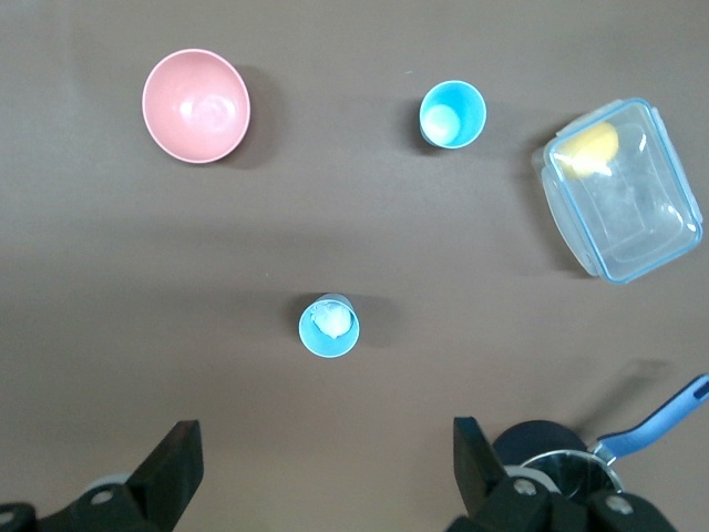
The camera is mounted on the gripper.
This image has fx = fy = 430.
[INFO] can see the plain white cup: NO.
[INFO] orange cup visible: NO.
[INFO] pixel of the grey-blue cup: <329, 325>
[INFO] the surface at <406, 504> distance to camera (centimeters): 68
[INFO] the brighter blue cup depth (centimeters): 56
